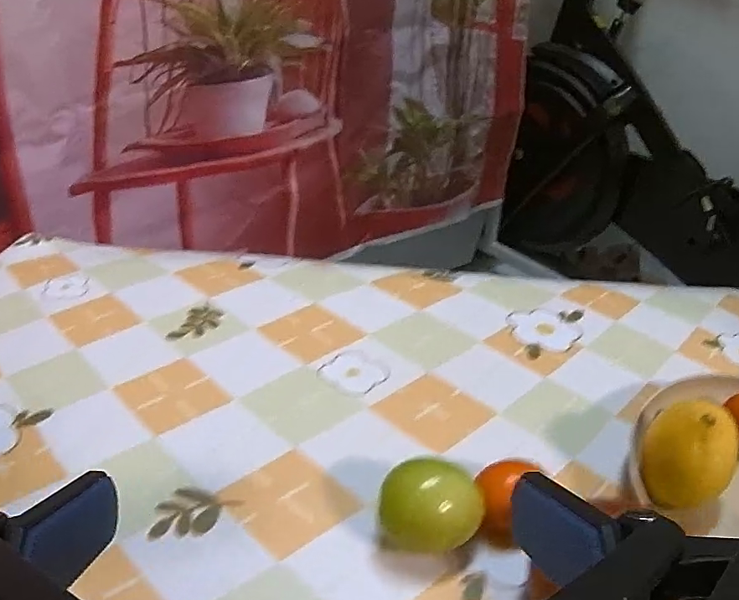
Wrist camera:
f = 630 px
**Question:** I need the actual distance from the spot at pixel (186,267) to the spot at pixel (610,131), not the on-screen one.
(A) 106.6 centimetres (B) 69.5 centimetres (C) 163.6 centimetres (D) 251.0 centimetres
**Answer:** A

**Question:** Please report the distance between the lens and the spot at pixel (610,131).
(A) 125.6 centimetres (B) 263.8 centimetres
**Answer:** A

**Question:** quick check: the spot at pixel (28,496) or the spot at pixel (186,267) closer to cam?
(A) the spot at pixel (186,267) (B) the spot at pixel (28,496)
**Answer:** B

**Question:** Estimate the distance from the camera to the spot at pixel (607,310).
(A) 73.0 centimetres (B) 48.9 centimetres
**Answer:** B

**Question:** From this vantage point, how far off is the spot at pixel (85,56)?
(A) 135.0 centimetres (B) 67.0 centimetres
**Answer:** B

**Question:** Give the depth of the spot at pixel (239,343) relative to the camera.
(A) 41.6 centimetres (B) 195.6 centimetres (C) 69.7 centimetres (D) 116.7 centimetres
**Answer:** A

